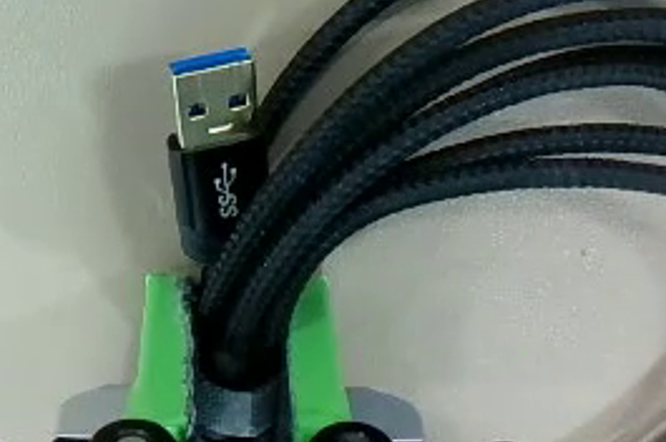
What is the real-world size of the USB plug at (214, 146) at its longest in inches? Round it.
Answer: 1
